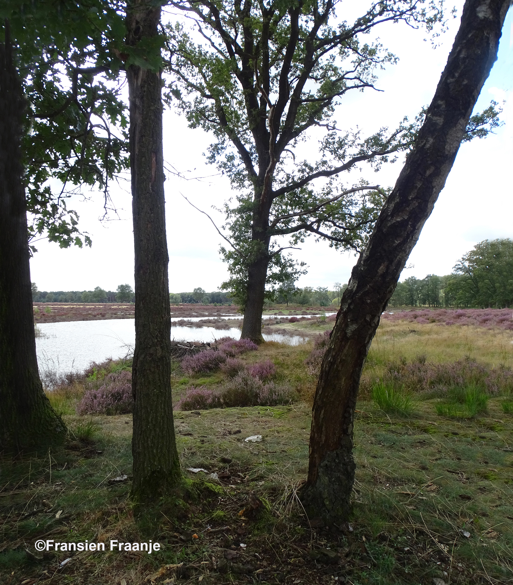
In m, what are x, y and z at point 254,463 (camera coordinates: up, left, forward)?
(-1.61, 0.02, 3.22)

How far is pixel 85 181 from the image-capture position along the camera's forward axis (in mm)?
4582

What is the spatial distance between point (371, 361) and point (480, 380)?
2.45m

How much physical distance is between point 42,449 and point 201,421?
1977 mm

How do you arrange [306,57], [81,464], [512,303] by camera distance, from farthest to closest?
[512,303] → [306,57] → [81,464]

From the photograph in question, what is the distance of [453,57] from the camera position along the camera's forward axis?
217 cm

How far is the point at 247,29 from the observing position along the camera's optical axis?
10.2 m

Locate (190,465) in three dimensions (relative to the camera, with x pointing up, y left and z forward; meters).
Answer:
(-1.56, 0.59, 3.09)

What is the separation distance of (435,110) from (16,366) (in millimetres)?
4033

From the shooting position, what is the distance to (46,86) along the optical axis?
161 inches

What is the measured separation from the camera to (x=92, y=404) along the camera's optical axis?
604 centimetres

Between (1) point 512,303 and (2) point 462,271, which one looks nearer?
(1) point 512,303

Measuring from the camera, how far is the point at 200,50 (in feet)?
35.5

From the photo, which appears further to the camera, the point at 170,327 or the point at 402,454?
the point at 402,454

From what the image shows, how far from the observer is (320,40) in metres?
10.8

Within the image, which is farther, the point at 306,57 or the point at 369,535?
the point at 306,57

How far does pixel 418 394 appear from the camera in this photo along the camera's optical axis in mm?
6008

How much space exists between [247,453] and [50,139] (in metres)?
4.13

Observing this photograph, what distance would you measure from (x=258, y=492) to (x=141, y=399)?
116 cm

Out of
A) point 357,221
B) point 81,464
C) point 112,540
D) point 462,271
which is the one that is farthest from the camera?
point 462,271

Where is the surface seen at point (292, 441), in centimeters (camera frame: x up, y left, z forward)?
(-168, -41, 388)

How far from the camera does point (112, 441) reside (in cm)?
364

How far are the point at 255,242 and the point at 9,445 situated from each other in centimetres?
936
